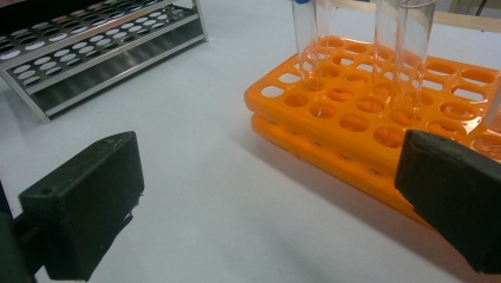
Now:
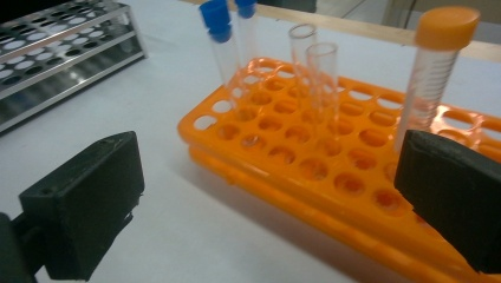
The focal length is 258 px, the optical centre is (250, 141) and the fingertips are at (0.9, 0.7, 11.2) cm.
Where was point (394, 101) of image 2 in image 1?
[481, 77]
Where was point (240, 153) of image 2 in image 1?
[308, 121]
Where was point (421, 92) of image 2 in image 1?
out of view
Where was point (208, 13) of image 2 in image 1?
out of view
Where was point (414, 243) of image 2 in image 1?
out of view
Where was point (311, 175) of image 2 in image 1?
[385, 144]
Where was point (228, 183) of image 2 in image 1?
[291, 153]
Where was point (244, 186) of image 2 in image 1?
[307, 156]
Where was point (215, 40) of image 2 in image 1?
[295, 1]
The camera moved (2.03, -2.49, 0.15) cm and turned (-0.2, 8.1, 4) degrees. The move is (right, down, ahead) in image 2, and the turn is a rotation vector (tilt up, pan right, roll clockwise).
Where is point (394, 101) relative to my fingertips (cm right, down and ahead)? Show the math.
Match in image 1: (481, 77)
Lens distortion: small
With the camera's turn undone = (481, 77) rotated by (0.2, -8.1, -4) degrees = (418, 70)
Disparity in y = 70 - 101 = -31 px
Pixels from centre = 70 - 141 = -71 px
Depth = (focal length * move down - pixels from centre * move ahead) / disparity = (258 * (-2.49) - (-71) * 0.15) / (-31) = (-642.42 - (-10.65)) / (-31) = -631.77 / (-31) = 20.4 cm
Right of the camera = (x - centre x) * depth / focal length = (394 - 250) * 20.4 / 258 = 11.4 cm
Down from the camera = (y - centre y) * depth / focal length = (101 - 141) * 20.4 / 258 = -3.2 cm
Offset = (right, down, depth) - fingertips = (11.4, -3.2, 20.4) - (0.9, 0.7, 11.2) = (10.5, -3.9, 9.2) cm
Would the fingertips close on that exact spot? no
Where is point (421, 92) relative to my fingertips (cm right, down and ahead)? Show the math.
Match in image 1: out of view, so can't triangulate
Depth by eye: about 12.8 cm
Right of the camera = (x - centre x) * depth / focal length = (421 - 250) * 12.8 / 258 = 8.5 cm
Down from the camera = (y - centre y) * depth / focal length = (92 - 141) * 12.8 / 258 = -2.4 cm
Offset = (right, down, depth) - fingertips = (8.5, -2.4, 12.8) - (0.9, 0.7, 11.2) = (7.6, -3.1, 1.6) cm
Would the fingertips close on that exact spot? no
